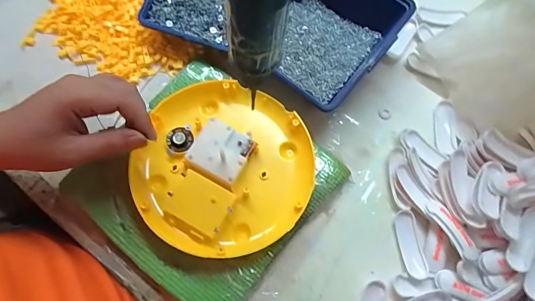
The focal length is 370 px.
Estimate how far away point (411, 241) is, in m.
0.388
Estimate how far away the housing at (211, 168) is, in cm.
38.4
